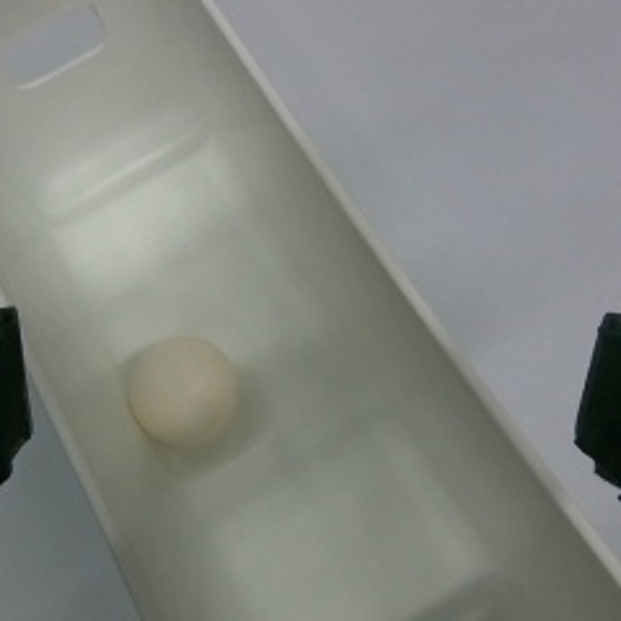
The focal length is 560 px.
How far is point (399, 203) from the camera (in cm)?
24.6
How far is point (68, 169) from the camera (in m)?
0.26
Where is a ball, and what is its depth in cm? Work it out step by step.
Location: (179, 389)
Edge pixels: (131, 412), (236, 376)
Apparent span = √((236 - 131)² + (412 - 376)²) = 111 px
True span ≈ 4.4 cm
Depth = focal length · true span / apparent span = 560 · 4.4 / 111 = 22.2 cm
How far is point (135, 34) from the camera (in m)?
0.22
